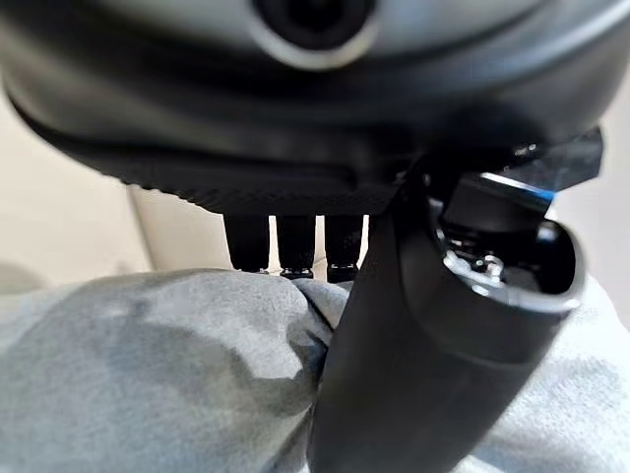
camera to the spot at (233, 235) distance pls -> 4.4 inches
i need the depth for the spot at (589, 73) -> 1.9 inches
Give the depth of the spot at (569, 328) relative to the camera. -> 3.8 inches
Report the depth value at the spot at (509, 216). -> 2.3 inches
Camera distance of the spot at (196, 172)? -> 2.4 inches
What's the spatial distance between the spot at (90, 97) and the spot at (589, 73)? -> 3.1 inches
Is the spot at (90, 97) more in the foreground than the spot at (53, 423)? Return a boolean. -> True
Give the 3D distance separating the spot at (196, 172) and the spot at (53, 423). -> 3.1 inches
